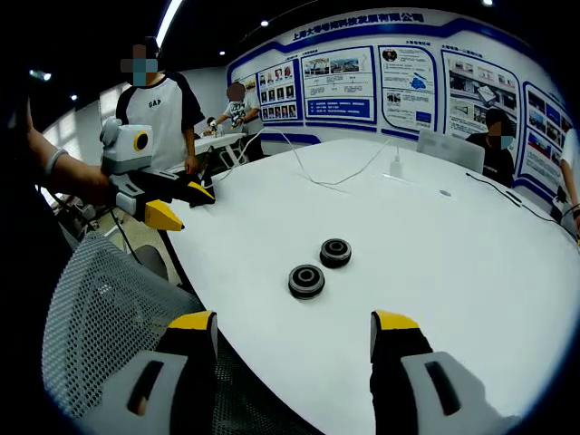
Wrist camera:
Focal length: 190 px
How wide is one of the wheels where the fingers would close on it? Roughly 4.1 centimetres.
